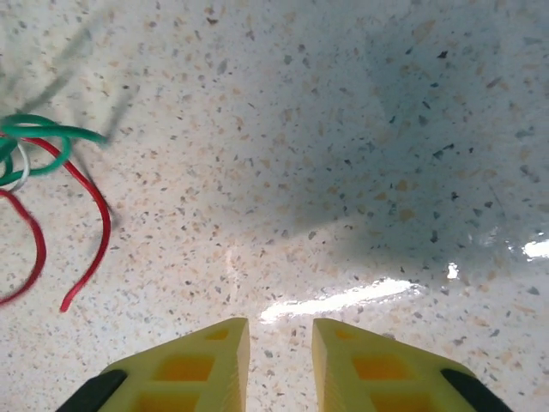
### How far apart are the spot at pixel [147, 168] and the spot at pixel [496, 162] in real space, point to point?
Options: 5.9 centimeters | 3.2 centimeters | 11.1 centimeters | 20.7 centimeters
11.1 centimeters

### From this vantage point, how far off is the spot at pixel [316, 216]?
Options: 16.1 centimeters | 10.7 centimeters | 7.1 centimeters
10.7 centimeters

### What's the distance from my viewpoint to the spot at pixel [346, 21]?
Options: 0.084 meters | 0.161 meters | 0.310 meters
0.084 meters

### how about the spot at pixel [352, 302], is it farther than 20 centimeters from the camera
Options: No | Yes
No

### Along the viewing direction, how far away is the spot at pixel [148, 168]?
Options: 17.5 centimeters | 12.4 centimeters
12.4 centimeters

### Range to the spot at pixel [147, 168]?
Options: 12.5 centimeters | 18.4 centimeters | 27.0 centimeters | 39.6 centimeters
12.5 centimeters

